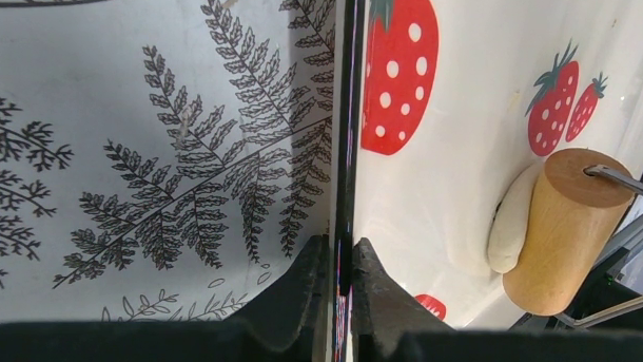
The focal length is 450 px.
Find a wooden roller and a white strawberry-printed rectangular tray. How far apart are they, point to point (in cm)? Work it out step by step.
Wooden roller: at (580, 203), depth: about 20.3 cm
White strawberry-printed rectangular tray: at (530, 29), depth: about 18.1 cm
Offset in the image plane: about 7.7 cm
Depth offset = 20.3 - 18.1 = 2.2 cm
Total distance = sqrt(offset in the image plane^2 + depth offset^2) = sqrt(7.7^2 + 2.2^2) = 8.0 cm
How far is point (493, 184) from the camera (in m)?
0.217
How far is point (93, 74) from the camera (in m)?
0.084
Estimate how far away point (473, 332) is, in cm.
3.4
